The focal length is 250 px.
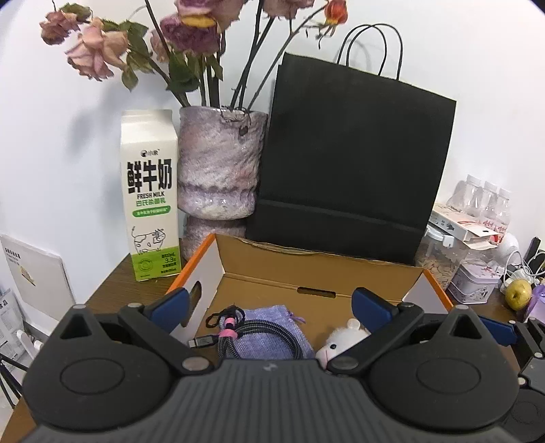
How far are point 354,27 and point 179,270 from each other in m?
0.494

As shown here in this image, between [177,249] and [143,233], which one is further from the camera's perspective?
[177,249]

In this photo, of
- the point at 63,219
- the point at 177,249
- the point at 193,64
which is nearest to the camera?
the point at 193,64

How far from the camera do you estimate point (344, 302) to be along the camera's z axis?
1.171 feet

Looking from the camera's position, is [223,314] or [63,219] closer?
[223,314]

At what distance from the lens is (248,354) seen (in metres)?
0.249

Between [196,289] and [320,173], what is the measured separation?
0.211 m

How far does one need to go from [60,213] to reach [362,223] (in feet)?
2.233

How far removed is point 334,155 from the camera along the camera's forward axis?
313mm

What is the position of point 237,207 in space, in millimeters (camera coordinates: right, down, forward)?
(-44, -27, 336)

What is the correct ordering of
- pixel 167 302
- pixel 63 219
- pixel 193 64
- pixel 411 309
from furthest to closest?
1. pixel 63 219
2. pixel 193 64
3. pixel 167 302
4. pixel 411 309

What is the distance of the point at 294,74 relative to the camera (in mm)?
276

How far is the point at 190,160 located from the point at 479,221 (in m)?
0.544

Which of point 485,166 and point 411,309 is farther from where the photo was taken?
point 485,166

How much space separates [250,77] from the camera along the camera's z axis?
36.3 cm

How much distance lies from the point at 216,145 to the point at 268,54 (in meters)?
0.202

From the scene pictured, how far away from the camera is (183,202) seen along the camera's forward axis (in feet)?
1.076

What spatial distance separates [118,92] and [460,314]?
560 millimetres

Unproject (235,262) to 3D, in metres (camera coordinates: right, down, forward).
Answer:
(-0.051, 0.051, 0.365)

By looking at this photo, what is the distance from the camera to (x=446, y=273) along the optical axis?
369 mm

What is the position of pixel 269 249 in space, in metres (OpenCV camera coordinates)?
(-0.003, 0.031, 0.351)

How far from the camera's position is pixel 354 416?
4.0 centimetres

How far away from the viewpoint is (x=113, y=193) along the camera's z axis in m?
0.461
